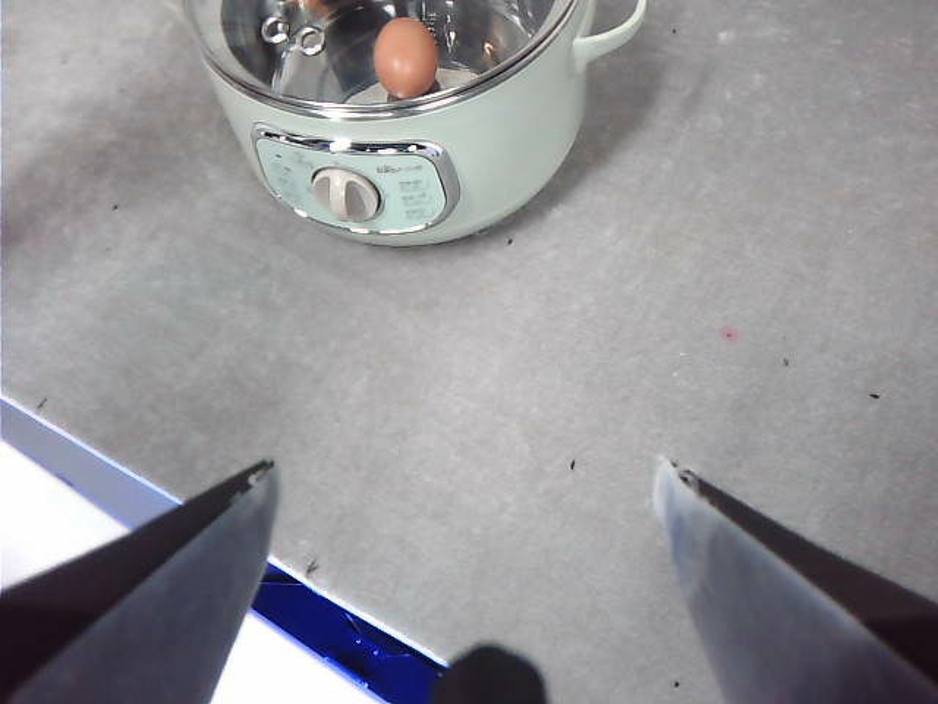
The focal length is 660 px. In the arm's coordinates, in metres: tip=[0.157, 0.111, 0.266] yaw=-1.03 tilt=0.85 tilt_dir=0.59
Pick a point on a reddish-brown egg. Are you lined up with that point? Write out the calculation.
Reddish-brown egg: pixel (406, 56)
Spot straight below the gripper: (502, 615)
Offset right in the image: about -0.058 m
Offset up in the image: about 0.324 m
Image right, in the arm's axes = (cos(yaw), sin(yaw)) = (cos(-1.03), sin(-1.03)) = (0.515, -0.857)
Image up, in the arm's axes = (-sin(yaw), cos(yaw)) = (0.857, 0.515)
Move = offset right * image right + offset up * image up = -0.058 * (0.515, -0.857) + 0.324 * (0.857, 0.515) = (0.248, 0.217) m
New position = tip + move = (0.157, 0.111) + (0.248, 0.217) = (0.405, 0.328) m
Length of the move = sqrt(0.248^2 + 0.217^2) = 0.330 m
Lined up (within 0.02 m)? 0.330 >= 0.02, so no
